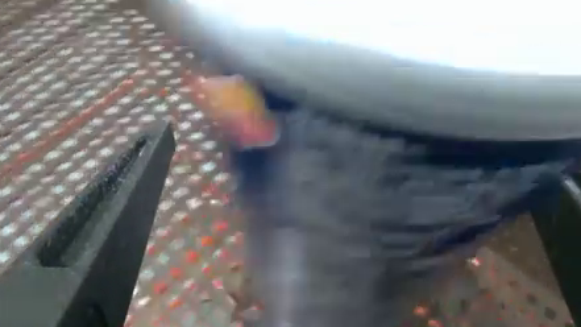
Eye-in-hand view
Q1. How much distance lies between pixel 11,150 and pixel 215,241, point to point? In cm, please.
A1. roughly 15.1 centimetres

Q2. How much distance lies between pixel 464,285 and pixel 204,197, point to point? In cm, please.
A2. roughly 16.0 centimetres

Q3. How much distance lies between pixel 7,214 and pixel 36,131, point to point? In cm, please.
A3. roughly 5.8 centimetres

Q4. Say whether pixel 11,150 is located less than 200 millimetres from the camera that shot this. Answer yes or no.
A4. no

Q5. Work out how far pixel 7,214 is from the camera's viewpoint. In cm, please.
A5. roughly 26.6 centimetres

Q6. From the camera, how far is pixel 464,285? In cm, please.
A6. roughly 23.8 centimetres

